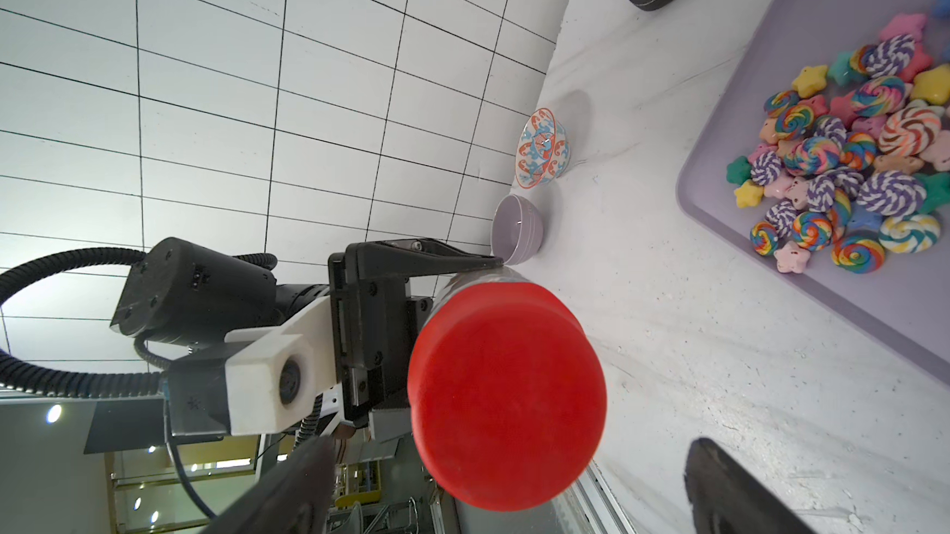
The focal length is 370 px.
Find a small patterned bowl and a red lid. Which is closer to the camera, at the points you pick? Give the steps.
Small patterned bowl: at (536, 147), depth ≈ 63.3 cm
Red lid: at (507, 388), depth ≈ 11.2 cm
Comparison: 11.2 < 63.3
Closer: red lid
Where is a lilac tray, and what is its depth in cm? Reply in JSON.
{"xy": [804, 23], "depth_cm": 30.8}
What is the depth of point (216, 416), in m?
0.149
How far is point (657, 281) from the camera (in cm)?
41.5
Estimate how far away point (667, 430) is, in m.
0.380
